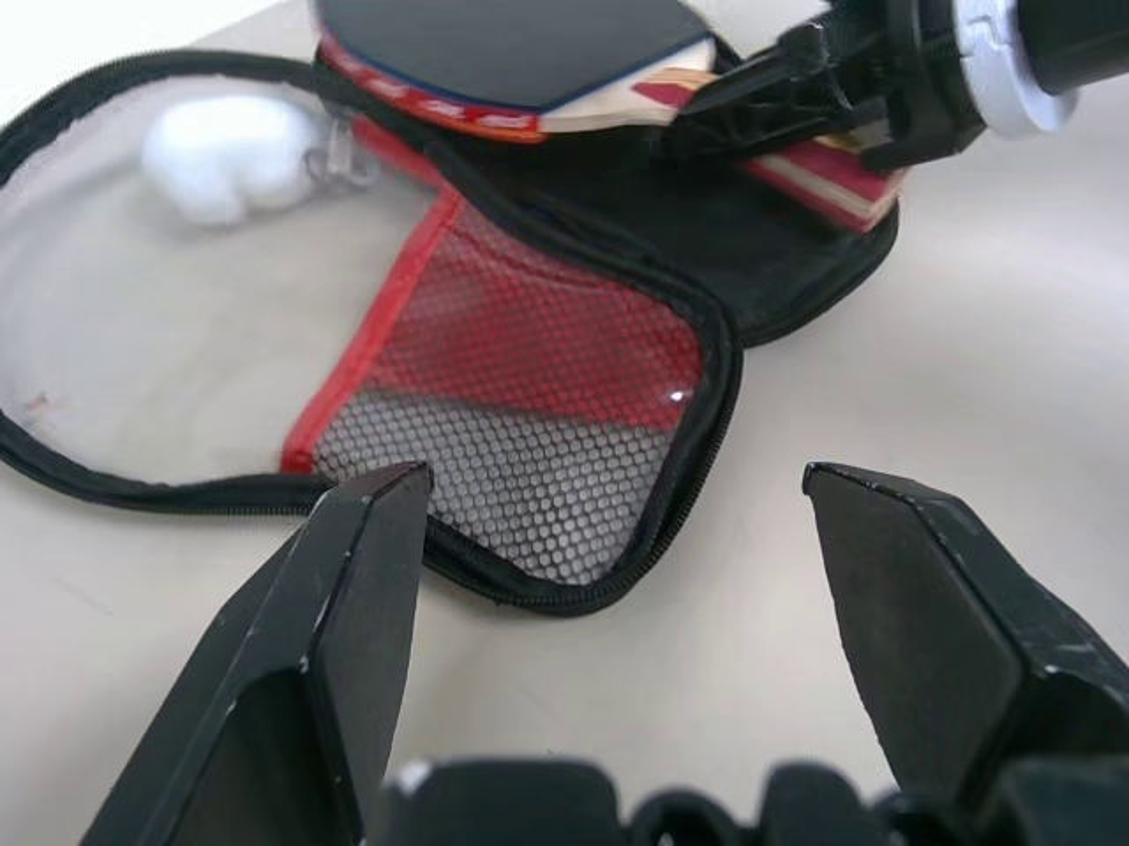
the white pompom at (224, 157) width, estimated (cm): 6.0
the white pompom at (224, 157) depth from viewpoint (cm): 25.8
